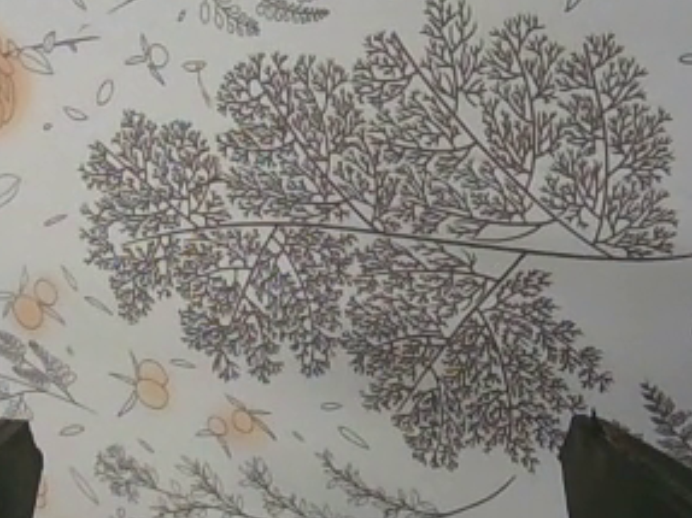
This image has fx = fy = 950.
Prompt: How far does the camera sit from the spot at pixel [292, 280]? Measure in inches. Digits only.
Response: 9.3

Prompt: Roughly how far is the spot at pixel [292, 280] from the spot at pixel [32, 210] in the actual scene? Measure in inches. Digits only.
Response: 3.3

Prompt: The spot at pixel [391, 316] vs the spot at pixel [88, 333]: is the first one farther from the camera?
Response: No

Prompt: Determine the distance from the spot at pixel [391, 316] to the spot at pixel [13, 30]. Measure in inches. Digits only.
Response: 5.0

